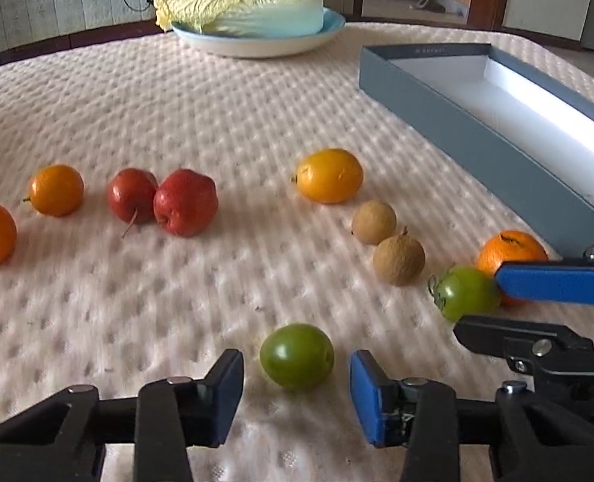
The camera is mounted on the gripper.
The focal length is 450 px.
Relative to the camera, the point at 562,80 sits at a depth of 19.7 inches.
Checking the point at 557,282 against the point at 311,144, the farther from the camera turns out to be the point at 311,144.
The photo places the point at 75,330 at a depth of 7.2 inches.
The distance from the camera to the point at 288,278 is 8.5 inches.
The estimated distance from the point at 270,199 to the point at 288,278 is 2.5 inches.
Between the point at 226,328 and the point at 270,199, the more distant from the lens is the point at 270,199.
